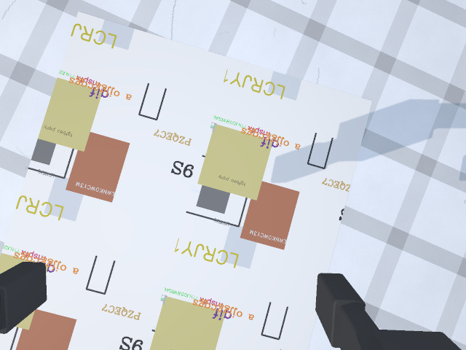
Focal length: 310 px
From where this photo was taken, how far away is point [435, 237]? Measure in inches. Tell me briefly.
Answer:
It's 8.4 inches away.
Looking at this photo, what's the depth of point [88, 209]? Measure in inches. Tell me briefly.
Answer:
The camera is 7.9 inches from point [88, 209].
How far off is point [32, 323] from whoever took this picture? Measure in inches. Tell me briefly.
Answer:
Roughly 7.7 inches.
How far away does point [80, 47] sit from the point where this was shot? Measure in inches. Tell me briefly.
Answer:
Somewhere near 8.0 inches.
